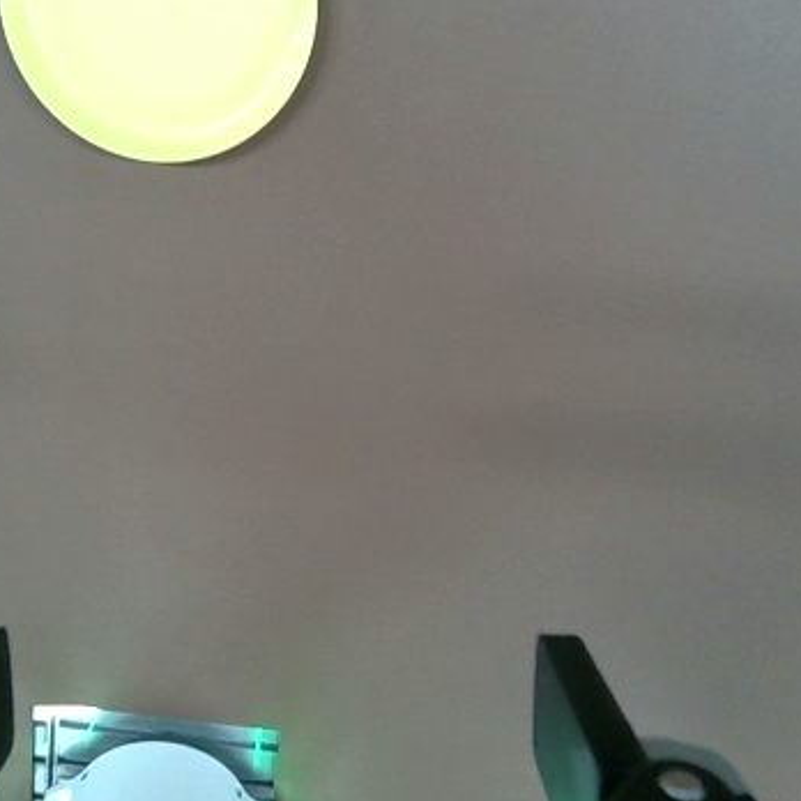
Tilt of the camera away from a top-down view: 23°
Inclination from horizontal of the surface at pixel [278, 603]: 0°
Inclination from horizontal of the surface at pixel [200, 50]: 2°
